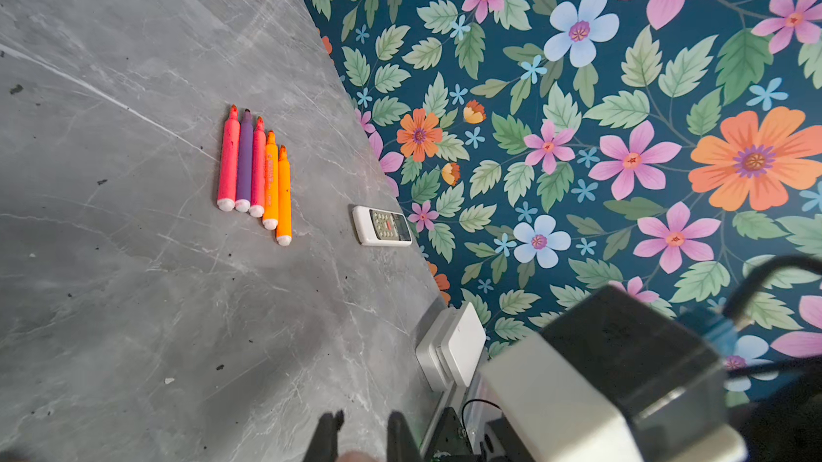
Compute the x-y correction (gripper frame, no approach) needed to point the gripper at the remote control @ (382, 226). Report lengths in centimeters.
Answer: 2.1 cm to the right / 11.4 cm down.
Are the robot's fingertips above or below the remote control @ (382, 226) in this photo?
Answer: Below.
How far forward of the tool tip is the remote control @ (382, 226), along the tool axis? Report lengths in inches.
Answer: ~15.5 in.
